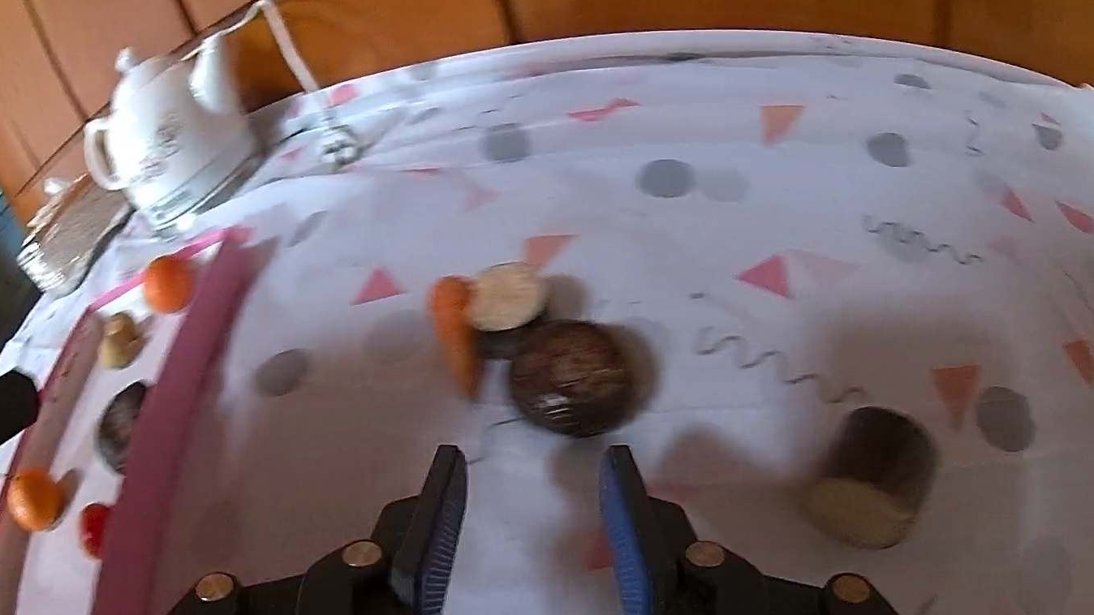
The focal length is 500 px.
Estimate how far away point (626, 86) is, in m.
0.33
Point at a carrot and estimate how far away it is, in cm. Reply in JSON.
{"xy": [456, 332], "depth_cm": 19.2}
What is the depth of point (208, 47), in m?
0.33
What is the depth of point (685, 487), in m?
0.14
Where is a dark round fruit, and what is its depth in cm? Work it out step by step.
Pixel: (572, 378)
Edge pixels: (507, 378), (638, 378)
Apparent span = 638 - 507 = 131 px
Physical span ≈ 4.3 cm
Distance = focal length · physical span / apparent span = 500 · 4.3 / 131 = 16.4 cm
